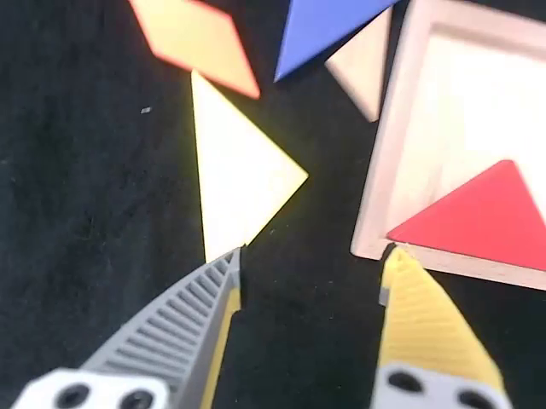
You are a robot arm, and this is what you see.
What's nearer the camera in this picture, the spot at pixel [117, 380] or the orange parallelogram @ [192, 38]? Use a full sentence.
Of the spot at pixel [117, 380] and the orange parallelogram @ [192, 38], the one in front from the camera's view is the spot at pixel [117, 380].

